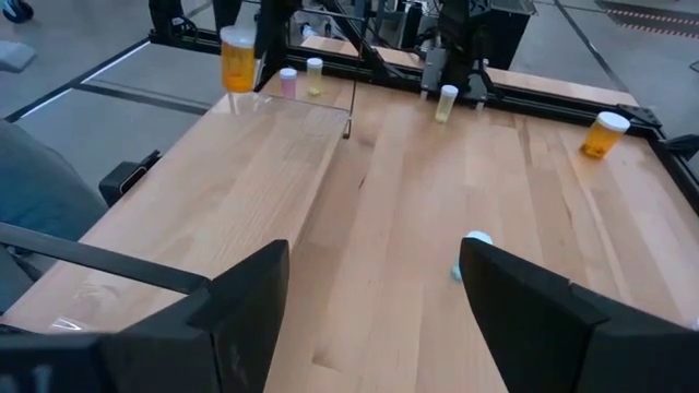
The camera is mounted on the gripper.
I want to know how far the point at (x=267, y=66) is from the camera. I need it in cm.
That's 68.4 cm.
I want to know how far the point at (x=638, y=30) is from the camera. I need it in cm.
That's 400.5 cm.
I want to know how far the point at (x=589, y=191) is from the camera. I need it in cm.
That's 52.9 cm.
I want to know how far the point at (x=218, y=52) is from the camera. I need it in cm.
That's 75.7 cm.
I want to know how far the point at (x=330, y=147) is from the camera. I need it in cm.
That's 47.5 cm.
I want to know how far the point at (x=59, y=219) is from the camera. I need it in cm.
That's 69.6 cm.
